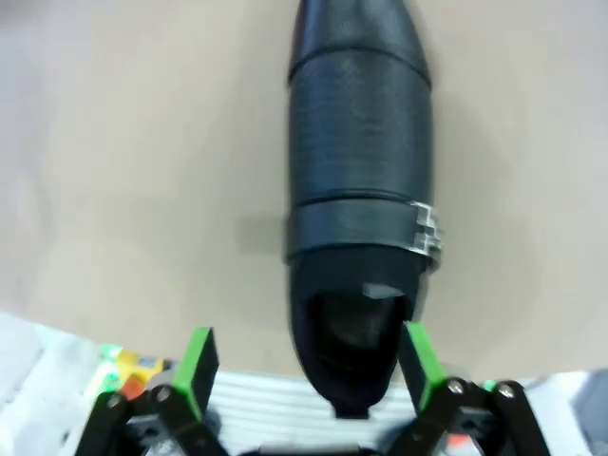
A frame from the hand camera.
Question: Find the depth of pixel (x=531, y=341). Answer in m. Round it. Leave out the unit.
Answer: 0.28

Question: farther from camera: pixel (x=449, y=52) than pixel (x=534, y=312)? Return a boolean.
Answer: False

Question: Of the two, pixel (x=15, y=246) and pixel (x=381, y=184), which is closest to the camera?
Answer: pixel (x=381, y=184)

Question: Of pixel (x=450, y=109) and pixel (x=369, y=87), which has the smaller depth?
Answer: pixel (x=369, y=87)

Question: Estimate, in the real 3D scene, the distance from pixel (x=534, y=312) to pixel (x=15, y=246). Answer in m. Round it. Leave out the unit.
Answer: 0.52

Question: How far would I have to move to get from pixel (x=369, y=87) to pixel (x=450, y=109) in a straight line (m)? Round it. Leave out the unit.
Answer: 0.08

